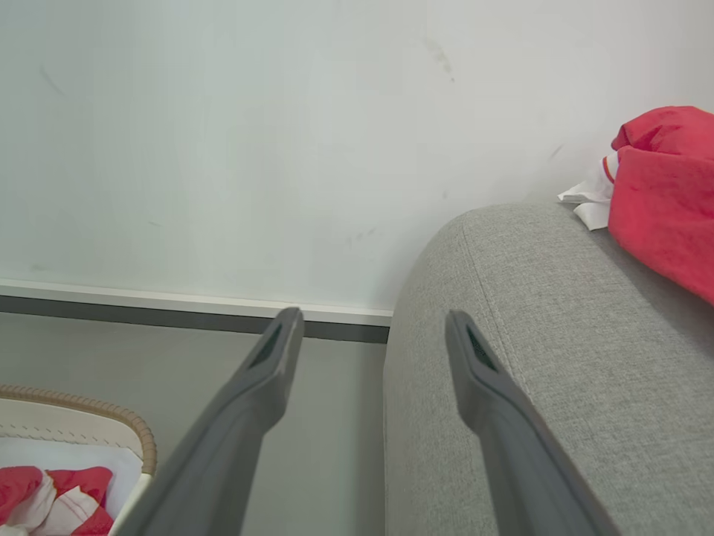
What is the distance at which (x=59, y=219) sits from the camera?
1.682 feet

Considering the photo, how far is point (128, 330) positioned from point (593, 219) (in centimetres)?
65.5

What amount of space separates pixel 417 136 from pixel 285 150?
15.8cm

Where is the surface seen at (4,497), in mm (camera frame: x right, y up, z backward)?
(-270, -175, -260)

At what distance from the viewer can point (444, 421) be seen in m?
0.195

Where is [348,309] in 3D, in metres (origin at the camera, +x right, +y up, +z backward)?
(-0.015, -0.067, -0.583)

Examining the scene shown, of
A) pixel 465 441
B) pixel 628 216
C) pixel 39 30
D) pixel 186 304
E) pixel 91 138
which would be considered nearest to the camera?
pixel 465 441

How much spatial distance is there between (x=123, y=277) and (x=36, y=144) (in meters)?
0.201

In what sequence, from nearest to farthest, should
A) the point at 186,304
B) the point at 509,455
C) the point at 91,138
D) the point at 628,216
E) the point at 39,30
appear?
the point at 509,455
the point at 628,216
the point at 39,30
the point at 91,138
the point at 186,304

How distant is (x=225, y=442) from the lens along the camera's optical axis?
64 mm

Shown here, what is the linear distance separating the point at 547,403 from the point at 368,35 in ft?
1.244

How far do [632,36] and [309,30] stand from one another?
0.334 m

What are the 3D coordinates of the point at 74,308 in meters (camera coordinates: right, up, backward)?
(-0.461, -0.066, -0.597)

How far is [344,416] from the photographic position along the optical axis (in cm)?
50.6

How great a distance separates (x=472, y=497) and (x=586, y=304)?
0.123 m

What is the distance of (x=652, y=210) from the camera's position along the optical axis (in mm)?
215

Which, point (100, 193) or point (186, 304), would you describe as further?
point (186, 304)

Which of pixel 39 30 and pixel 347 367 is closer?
pixel 39 30

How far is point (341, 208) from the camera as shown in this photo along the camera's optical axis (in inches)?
19.22

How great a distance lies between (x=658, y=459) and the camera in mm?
124

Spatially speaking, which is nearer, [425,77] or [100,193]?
[425,77]

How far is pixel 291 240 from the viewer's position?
51.9cm

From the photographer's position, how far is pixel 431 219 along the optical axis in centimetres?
49.2
